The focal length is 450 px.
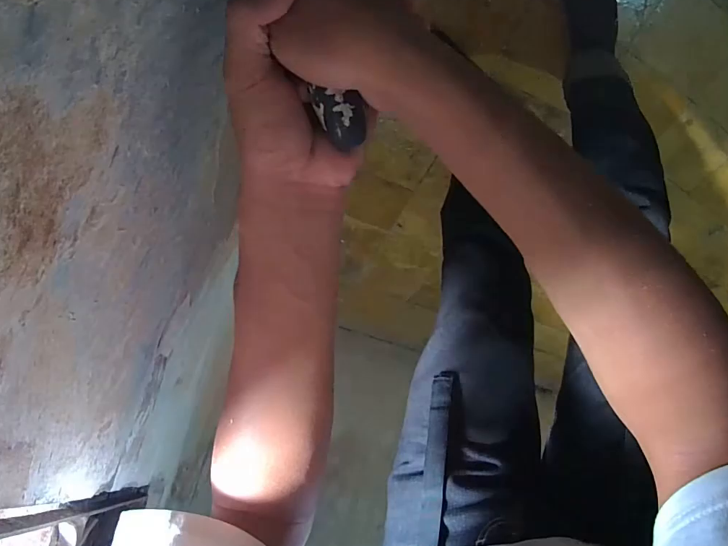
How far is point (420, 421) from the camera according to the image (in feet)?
1.64

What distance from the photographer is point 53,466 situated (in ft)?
0.66

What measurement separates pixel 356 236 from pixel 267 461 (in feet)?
3.62

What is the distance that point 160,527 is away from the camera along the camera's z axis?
0.23 meters

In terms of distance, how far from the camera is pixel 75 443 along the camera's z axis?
0.23 meters

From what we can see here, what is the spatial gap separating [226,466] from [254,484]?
0.02 meters

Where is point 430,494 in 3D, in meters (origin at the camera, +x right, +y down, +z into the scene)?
(0.078, 0.235, 0.431)

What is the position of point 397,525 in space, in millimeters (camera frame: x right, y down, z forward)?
(45, 282, 441)

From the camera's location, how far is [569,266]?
0.18m

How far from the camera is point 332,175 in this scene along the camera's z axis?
228 mm

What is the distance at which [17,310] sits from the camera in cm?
13.6

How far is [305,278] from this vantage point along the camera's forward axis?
0.799ft

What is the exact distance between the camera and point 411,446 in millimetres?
494

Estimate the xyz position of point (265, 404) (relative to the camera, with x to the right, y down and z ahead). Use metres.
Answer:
(-0.060, 0.082, 0.262)
